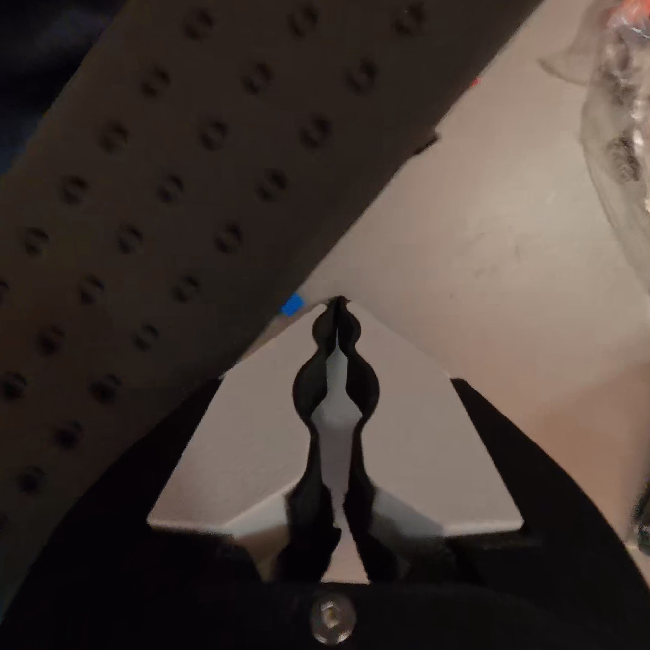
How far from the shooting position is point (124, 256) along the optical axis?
0.438 feet

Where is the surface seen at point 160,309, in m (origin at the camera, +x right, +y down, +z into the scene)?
(-0.054, -0.005, 0.134)

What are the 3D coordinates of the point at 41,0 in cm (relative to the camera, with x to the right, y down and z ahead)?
(-11.9, -13.7, 17.9)

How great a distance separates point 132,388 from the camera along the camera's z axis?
0.136 m

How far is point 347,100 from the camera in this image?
12.7 cm

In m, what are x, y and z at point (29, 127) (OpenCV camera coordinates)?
(-0.171, -0.114, 0.242)

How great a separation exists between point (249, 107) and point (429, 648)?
5.51 inches

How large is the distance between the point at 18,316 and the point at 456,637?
0.154 m

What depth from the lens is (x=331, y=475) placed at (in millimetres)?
162

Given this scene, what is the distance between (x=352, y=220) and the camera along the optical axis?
0.475ft

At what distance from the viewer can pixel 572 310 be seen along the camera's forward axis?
154 millimetres

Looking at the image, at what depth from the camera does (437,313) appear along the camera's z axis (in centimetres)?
15.6

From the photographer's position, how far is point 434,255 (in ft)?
0.504

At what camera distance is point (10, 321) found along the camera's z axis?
13.6cm
